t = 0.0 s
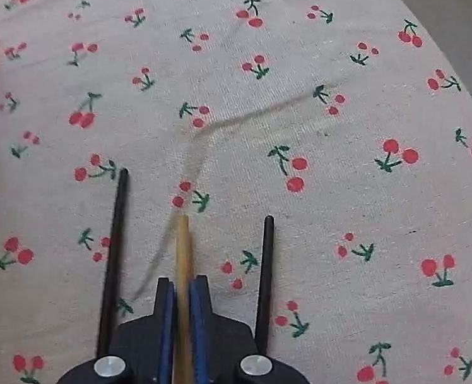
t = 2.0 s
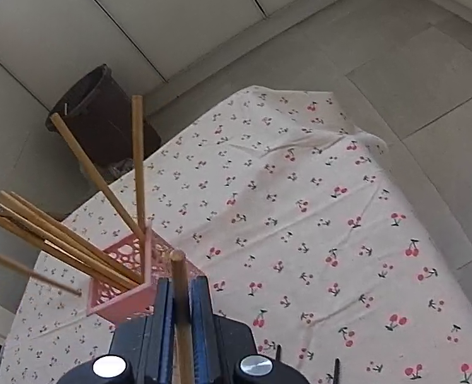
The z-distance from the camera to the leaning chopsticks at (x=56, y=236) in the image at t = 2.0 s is 34.3 centimeters.
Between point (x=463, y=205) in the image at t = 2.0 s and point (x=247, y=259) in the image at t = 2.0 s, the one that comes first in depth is point (x=247, y=259) in the image at t = 2.0 s.
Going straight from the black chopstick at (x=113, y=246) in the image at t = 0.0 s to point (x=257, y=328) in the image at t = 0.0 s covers 5.7 centimeters.
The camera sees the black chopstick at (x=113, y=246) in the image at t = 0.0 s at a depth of 13.2 centimeters.
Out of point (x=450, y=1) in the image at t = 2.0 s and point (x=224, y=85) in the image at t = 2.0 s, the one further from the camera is point (x=224, y=85) in the image at t = 2.0 s.
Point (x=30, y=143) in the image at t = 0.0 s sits 15.0 centimeters from the camera.
